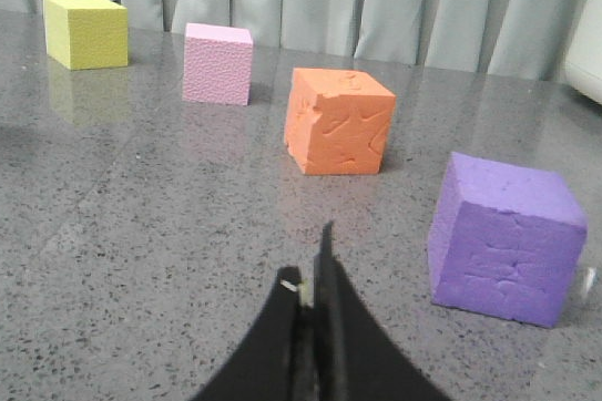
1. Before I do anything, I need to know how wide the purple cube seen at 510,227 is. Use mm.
75mm
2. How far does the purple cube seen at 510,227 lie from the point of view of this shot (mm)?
251mm
